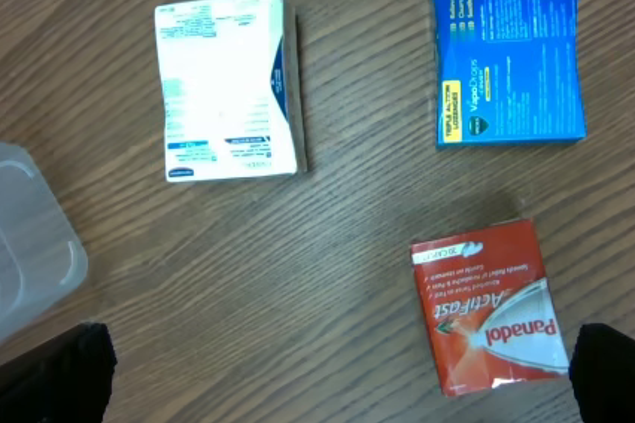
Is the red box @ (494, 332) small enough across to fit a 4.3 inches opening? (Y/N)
Y
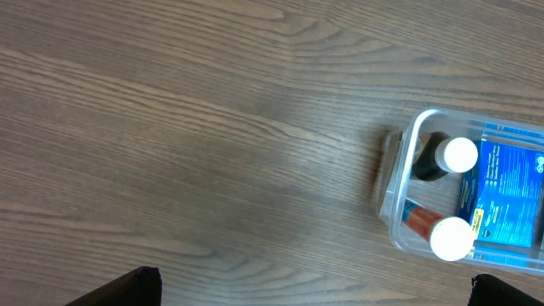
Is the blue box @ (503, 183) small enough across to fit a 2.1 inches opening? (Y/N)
N
